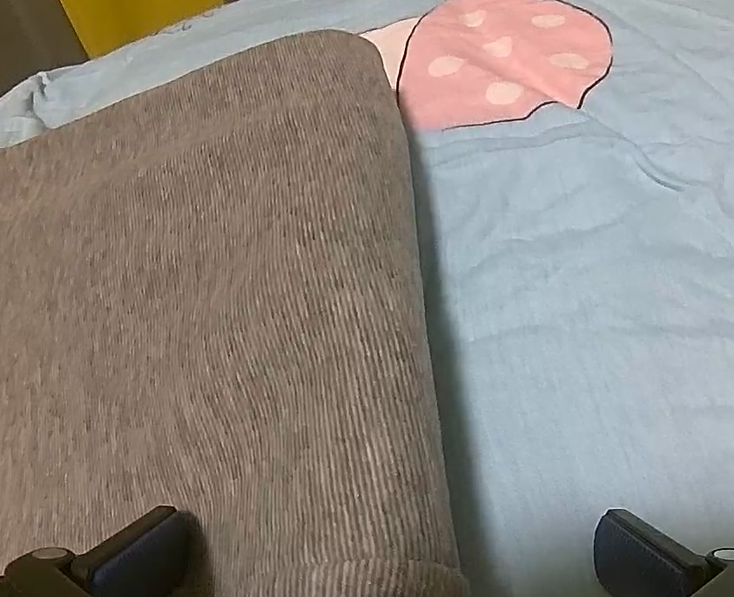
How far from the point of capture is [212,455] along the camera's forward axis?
14.8cm

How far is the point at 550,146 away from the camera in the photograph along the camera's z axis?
0.763 feet

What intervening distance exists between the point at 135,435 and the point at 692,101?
235 mm

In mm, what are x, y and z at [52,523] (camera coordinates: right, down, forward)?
(-85, 58, 153)

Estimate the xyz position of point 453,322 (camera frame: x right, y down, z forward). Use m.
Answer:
(0.026, 0.007, 0.194)

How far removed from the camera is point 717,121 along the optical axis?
22.1cm

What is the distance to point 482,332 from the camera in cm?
18.9

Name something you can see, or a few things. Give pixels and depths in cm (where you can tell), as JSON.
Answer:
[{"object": "sheet", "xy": [730, 260], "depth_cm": 18.2}, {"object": "pants", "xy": [139, 314]}]

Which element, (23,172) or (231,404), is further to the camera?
(23,172)

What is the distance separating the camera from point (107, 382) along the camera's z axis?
0.563 ft

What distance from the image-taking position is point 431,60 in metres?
0.294

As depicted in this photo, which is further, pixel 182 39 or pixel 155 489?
pixel 182 39

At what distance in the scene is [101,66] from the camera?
1.458 ft

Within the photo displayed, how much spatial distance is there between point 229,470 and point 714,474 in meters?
0.119

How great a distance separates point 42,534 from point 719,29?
340mm

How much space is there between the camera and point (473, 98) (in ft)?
0.873

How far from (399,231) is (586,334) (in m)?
0.061

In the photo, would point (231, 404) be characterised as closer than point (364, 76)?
Yes
